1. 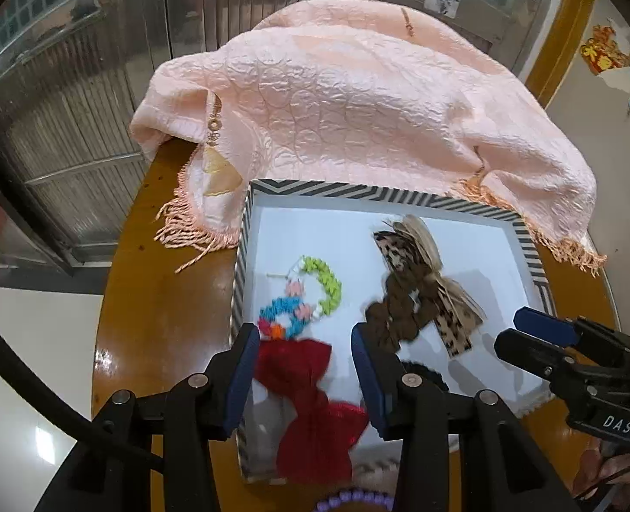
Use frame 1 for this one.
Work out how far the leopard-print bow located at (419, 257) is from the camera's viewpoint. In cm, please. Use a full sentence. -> The leopard-print bow located at (419, 257) is at a depth of 22 cm.
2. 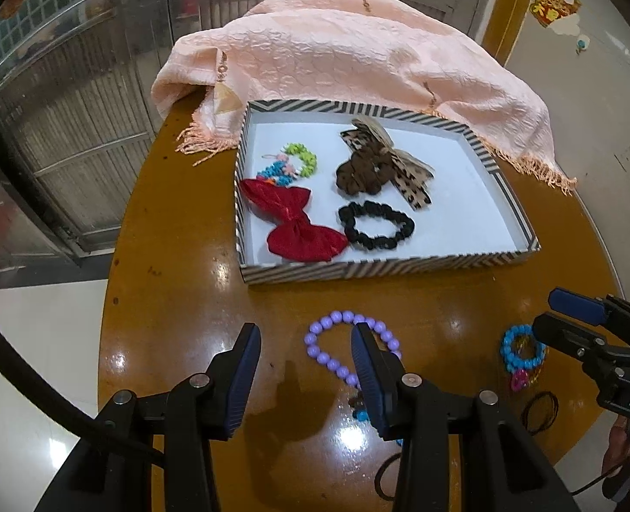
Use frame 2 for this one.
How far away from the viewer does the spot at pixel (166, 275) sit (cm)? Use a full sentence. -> By my estimate, the spot at pixel (166, 275) is 21 cm from the camera.
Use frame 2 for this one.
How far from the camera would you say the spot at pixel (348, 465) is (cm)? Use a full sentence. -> The distance from the camera to the spot at pixel (348, 465) comes out to 15 cm.
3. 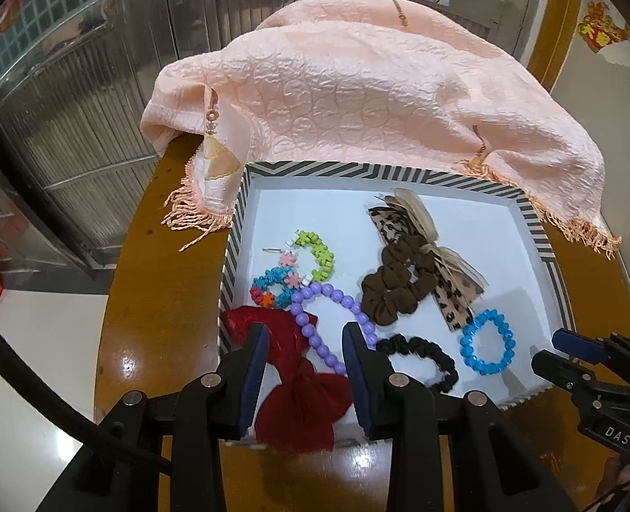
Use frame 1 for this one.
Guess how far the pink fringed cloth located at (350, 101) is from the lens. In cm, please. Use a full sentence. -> By my estimate, the pink fringed cloth located at (350, 101) is 23 cm from the camera.
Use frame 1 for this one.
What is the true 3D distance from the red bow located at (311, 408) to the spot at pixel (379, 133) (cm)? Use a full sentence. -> The distance from the red bow located at (311, 408) to the spot at pixel (379, 133) is 27 cm.
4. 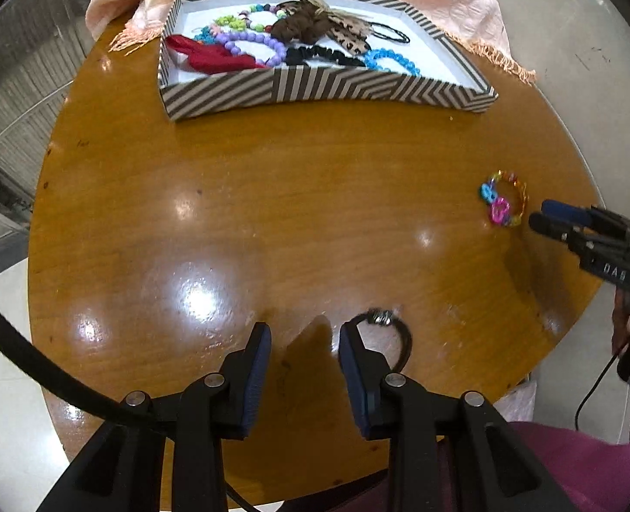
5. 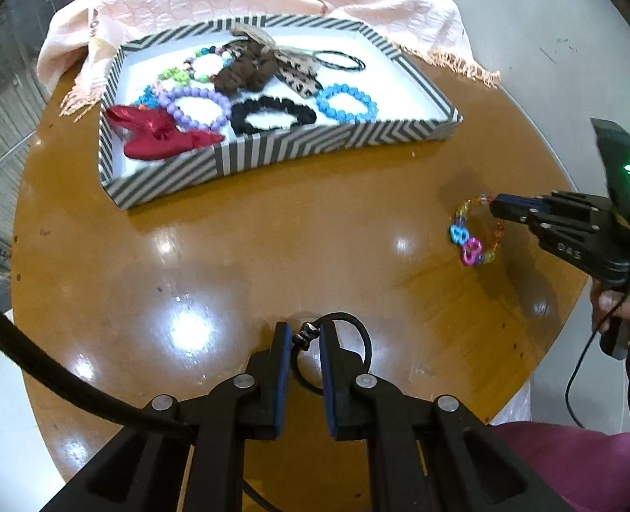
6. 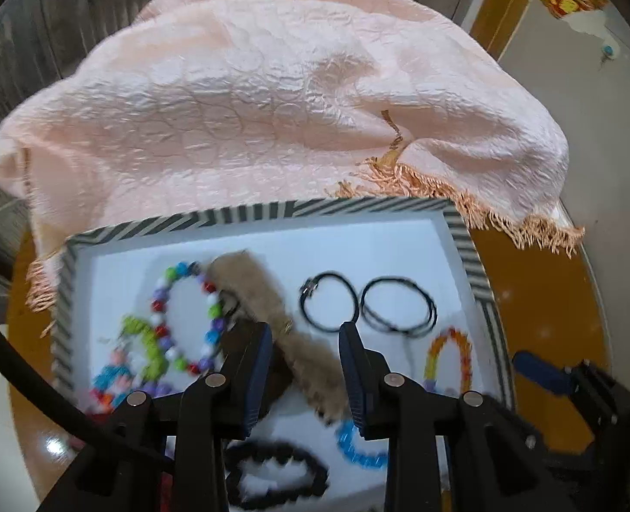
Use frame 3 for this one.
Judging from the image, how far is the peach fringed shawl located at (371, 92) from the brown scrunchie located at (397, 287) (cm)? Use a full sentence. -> The distance separating the peach fringed shawl located at (371, 92) and the brown scrunchie located at (397, 287) is roughly 20 cm.
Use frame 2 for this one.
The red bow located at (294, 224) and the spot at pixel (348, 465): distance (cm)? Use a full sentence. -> The red bow located at (294, 224) and the spot at pixel (348, 465) sit about 19 cm from each other.
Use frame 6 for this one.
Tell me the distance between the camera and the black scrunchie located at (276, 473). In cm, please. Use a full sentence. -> The black scrunchie located at (276, 473) appears at a camera distance of 13 cm.
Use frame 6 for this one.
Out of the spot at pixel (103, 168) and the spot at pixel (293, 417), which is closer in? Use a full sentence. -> Of the spot at pixel (103, 168) and the spot at pixel (293, 417), the shallower in depth is the spot at pixel (293, 417).
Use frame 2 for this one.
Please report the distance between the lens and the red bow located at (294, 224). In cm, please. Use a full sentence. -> The distance between the lens and the red bow located at (294, 224) is 21 cm.
